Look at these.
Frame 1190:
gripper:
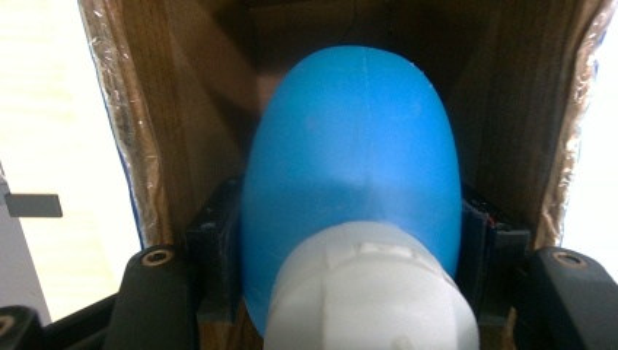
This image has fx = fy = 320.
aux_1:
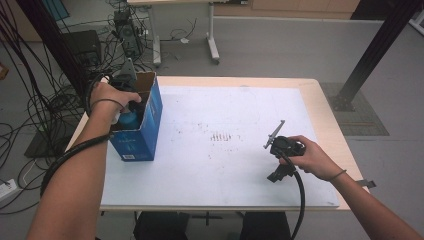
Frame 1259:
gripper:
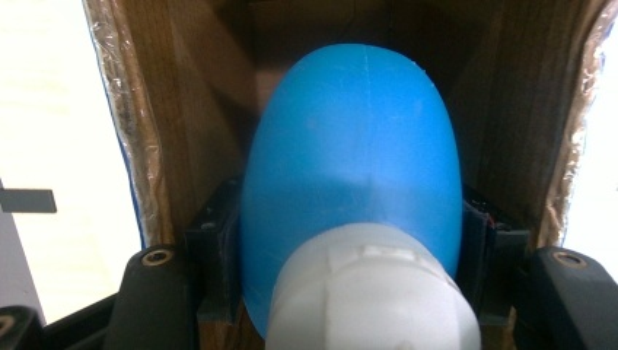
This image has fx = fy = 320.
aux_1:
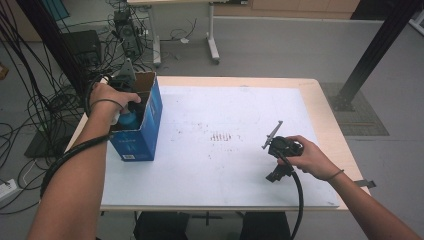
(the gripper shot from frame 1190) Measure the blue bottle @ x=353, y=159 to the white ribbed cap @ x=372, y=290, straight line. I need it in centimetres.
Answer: 2.7 cm
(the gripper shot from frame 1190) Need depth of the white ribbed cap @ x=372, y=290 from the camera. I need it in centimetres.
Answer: 5.3 cm
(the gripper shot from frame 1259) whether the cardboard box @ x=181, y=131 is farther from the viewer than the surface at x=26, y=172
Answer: no
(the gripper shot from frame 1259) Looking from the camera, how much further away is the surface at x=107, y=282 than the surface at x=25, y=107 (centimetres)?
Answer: 4.5 cm
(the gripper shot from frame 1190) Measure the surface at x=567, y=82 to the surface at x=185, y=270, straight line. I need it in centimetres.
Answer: 8.9 cm
